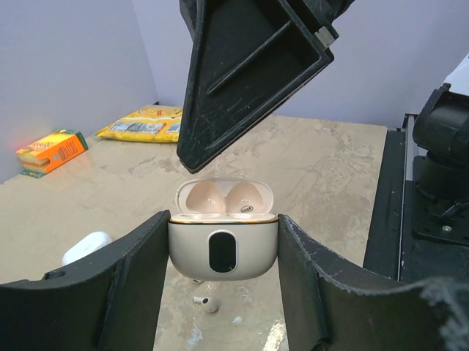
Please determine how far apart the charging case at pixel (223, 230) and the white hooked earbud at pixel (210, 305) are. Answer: Somewhere around 20.6 cm.
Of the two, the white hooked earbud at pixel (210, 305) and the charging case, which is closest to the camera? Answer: The charging case is closest.
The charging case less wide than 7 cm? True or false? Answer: True.
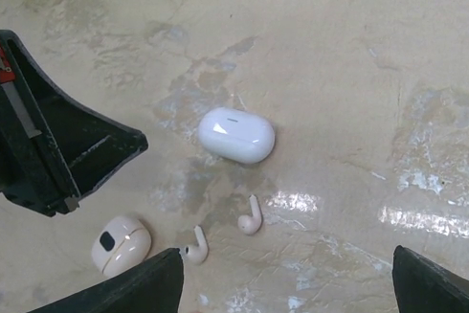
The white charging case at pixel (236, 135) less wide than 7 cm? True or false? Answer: True.
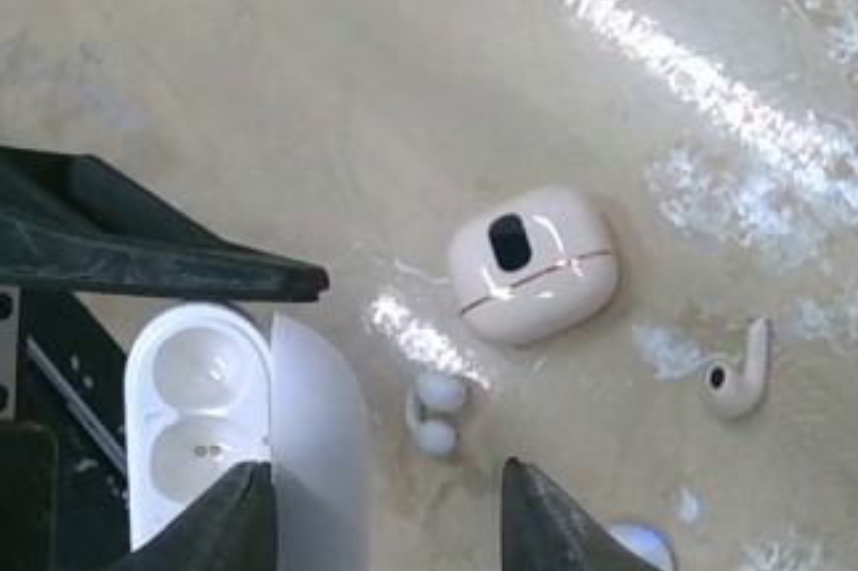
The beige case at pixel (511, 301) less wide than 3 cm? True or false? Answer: False.
